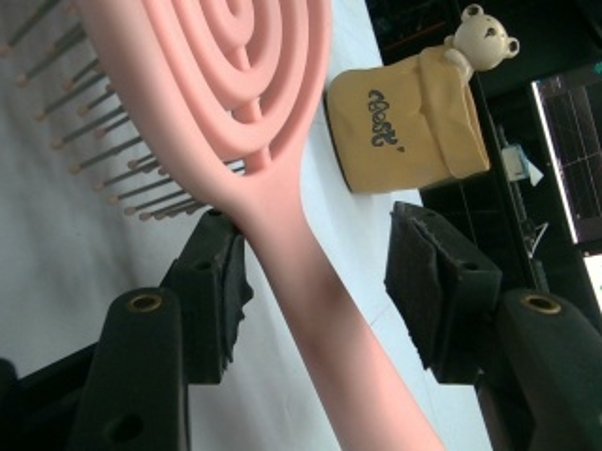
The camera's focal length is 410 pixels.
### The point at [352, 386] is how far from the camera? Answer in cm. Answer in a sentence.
The point at [352, 386] sits 9.8 cm from the camera.

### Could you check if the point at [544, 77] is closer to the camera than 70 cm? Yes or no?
No.

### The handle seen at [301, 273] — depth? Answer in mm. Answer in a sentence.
Relative to the camera, the handle seen at [301, 273] sits at a depth of 96 mm.

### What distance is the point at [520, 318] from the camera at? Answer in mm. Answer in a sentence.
Along the camera's viewing axis, the point at [520, 318] is 61 mm out.

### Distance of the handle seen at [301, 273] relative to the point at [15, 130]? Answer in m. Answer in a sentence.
distance from the point at [15, 130] to the handle seen at [301, 273] is roughly 0.071 m

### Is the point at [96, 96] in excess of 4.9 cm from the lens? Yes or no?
Yes.

